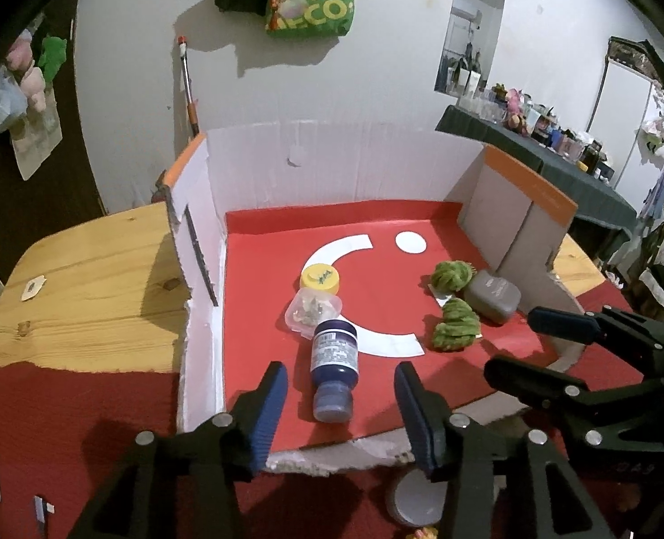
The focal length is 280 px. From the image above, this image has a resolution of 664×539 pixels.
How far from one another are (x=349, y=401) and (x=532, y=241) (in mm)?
216

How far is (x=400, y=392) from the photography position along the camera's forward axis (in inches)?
3.93

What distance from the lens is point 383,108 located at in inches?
45.55

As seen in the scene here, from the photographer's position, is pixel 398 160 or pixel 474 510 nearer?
pixel 474 510

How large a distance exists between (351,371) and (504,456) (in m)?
0.095

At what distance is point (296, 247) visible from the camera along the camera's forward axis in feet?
0.833

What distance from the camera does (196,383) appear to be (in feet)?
0.391

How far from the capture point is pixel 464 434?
6.3cm

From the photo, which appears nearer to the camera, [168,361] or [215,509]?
[215,509]

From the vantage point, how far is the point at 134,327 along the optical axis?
0.183m

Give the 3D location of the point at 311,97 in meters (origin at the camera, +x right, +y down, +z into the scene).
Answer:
(-0.096, -0.790, 1.083)

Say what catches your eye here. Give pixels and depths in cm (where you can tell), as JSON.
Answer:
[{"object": "cardboard box", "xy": [340, 166], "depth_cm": 24.4}, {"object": "desk", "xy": [83, 274]}, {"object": "clear plastic tub", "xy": [311, 309]}]

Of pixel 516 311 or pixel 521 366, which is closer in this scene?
pixel 521 366

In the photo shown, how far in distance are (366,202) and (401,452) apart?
227 mm

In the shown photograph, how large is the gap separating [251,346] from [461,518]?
163mm

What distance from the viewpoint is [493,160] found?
0.784 feet

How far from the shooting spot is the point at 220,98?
998 millimetres

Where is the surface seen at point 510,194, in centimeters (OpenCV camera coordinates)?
(17.4, -7.9, 22.6)
